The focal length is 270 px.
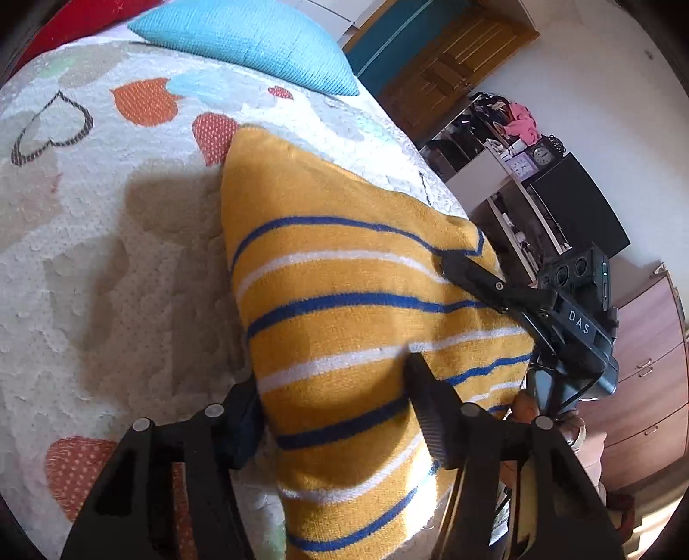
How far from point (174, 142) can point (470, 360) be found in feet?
0.976

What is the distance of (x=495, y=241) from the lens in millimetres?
1494

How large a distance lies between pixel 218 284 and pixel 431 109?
279.6 centimetres

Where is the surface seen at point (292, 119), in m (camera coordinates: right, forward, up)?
(-0.066, 0.298, 0.225)

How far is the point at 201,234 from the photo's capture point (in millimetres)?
161

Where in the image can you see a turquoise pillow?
[249, 39]

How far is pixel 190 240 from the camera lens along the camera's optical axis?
15.4 centimetres

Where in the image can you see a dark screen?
(577, 206)

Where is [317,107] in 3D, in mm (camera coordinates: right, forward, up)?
(-39, 352, 288)

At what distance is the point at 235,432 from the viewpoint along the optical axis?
0.070 metres

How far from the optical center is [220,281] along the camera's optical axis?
155 mm

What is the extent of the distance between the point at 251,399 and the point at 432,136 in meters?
2.580

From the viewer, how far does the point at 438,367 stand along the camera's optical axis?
140 millimetres

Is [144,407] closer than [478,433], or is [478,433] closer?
[478,433]

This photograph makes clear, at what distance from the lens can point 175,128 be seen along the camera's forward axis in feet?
0.611

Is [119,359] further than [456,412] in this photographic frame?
Yes

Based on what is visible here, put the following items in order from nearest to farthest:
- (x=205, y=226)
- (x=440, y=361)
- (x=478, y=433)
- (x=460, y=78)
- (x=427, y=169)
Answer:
1. (x=478, y=433)
2. (x=440, y=361)
3. (x=205, y=226)
4. (x=427, y=169)
5. (x=460, y=78)

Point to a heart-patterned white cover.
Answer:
(86, 216)

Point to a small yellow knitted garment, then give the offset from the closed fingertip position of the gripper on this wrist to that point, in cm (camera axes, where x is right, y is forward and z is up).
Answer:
(345, 309), offset (0.2, -2.2, 2.6)

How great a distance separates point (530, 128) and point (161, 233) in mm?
2322

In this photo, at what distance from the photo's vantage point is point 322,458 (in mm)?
87
